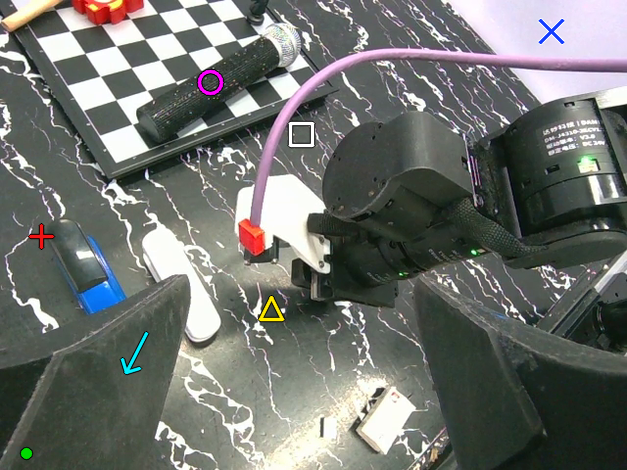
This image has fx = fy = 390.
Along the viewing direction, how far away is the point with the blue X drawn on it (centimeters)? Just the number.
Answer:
65.8
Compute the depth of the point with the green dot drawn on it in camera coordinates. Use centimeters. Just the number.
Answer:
6.8
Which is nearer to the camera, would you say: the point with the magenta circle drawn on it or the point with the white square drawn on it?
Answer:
point with the magenta circle drawn on it
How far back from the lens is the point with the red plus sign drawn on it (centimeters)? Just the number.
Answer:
35.7
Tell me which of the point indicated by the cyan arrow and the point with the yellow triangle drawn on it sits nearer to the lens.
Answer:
point indicated by the cyan arrow
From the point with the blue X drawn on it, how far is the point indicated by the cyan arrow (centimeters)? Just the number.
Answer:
83.0
